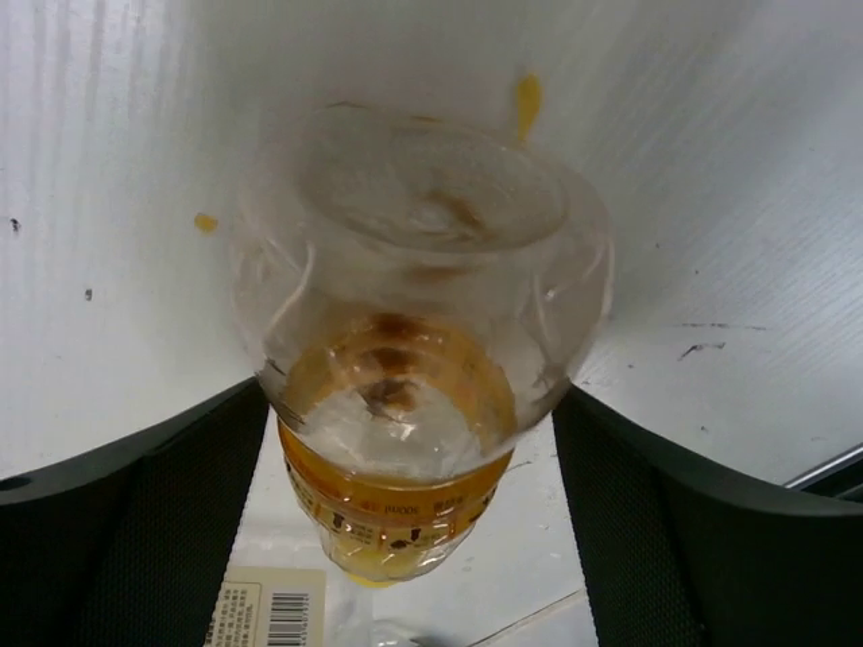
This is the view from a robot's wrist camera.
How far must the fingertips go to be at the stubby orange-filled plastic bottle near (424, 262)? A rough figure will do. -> 0.04 metres
